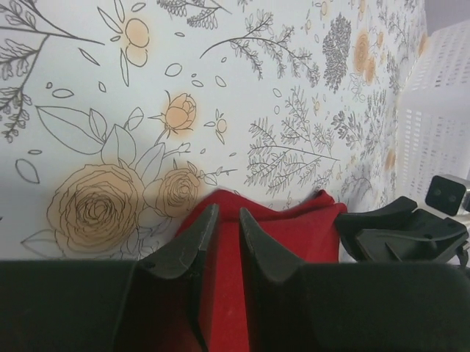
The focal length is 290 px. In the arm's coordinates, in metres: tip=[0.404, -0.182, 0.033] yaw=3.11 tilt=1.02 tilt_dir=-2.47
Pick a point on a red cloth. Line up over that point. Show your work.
Red cloth: at (304, 227)
Where the gripper would land: (200, 204)
Error right in the picture ≈ 0.087 m
Error up in the picture ≈ -0.040 m
Picture right, in the arm's axes = (cos(yaw), sin(yaw)) = (cos(3.11), sin(3.11)) = (-1.000, 0.032)
Picture up, in the arm's axes = (-sin(yaw), cos(yaw)) = (-0.032, -1.000)
Move = error right * picture right + error up * picture up = 0.087 * (-1.000, 0.032) + (-0.040) * (-0.032, -1.000) = (-0.086, 0.043) m
New position = tip + move = (0.404, -0.182) + (-0.086, 0.043) = (0.318, -0.139) m
Length of the move = sqrt((-0.086)^2 + 0.043^2) = 0.096 m
Already lined up (within 0.02 m)? 0.096 >= 0.02, so no
